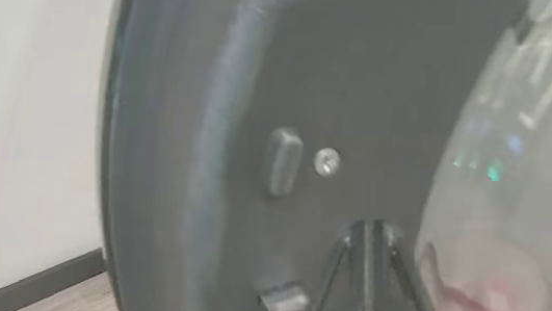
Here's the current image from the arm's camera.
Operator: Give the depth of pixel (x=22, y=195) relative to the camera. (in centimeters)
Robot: approx. 77.4 cm
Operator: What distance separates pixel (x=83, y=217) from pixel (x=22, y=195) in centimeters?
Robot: approx. 9.8 cm
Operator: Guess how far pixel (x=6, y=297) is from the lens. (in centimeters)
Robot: approx. 82.7 cm
